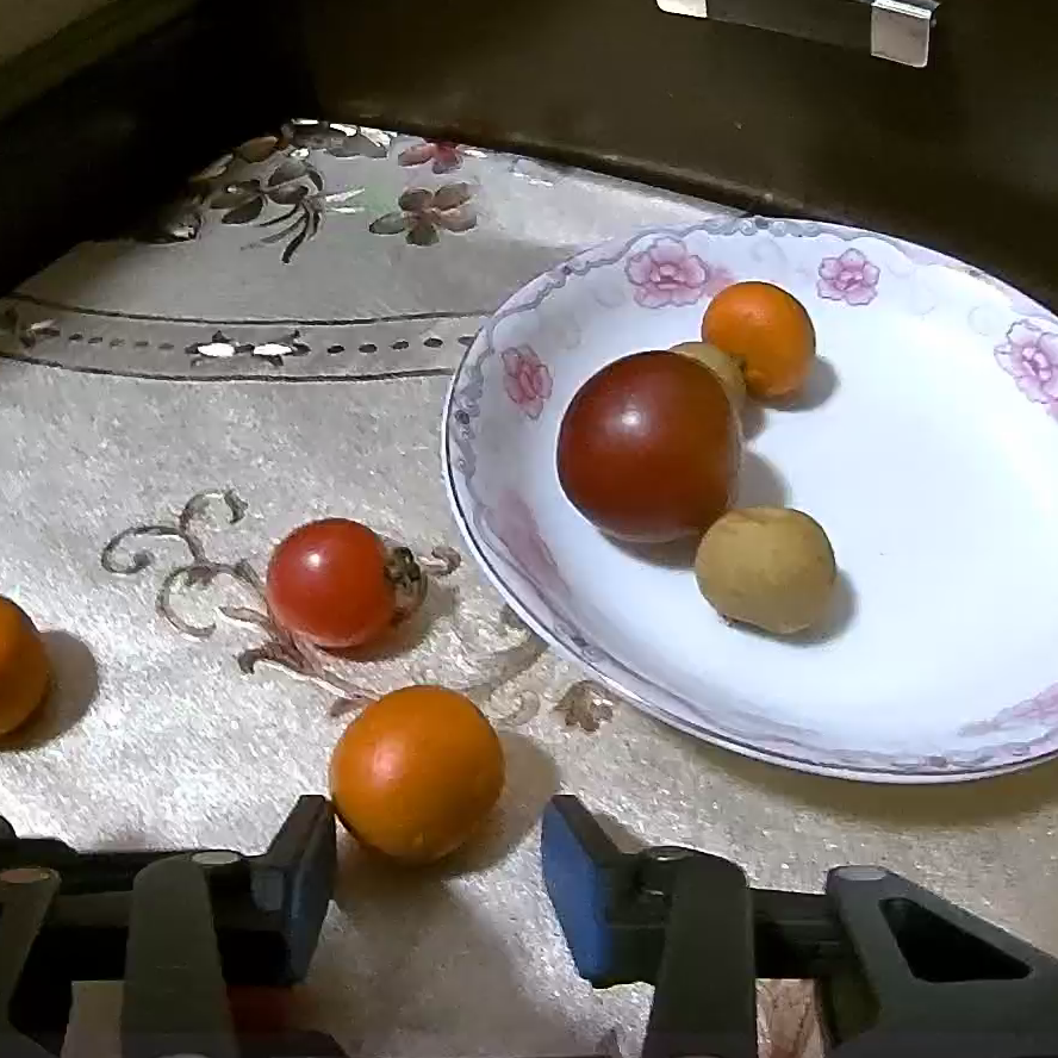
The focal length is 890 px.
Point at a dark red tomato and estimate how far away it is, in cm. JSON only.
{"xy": [649, 434], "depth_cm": 17.2}
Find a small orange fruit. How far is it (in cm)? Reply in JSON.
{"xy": [417, 767], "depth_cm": 13.8}
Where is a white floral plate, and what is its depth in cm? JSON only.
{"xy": [993, 489], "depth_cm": 19.1}
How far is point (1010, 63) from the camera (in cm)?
18.2
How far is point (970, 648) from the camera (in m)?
0.167
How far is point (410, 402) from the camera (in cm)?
24.7
